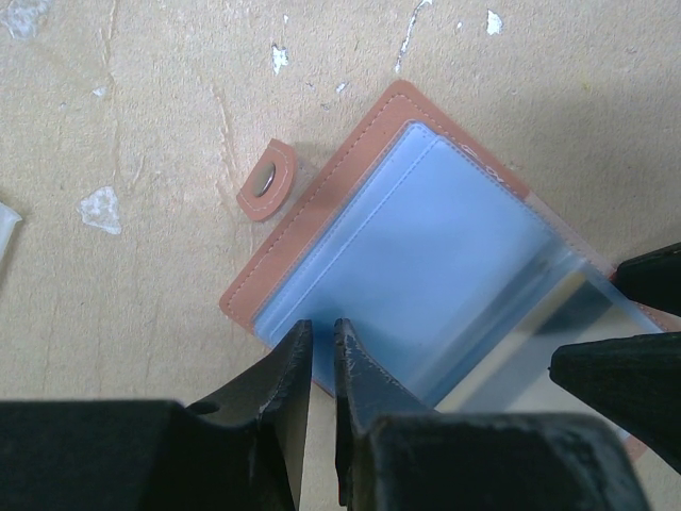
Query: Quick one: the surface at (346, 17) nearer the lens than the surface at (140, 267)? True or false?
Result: true
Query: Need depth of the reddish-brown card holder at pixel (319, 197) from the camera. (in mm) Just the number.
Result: 145
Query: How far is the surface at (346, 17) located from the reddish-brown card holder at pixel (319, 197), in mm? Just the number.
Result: 59
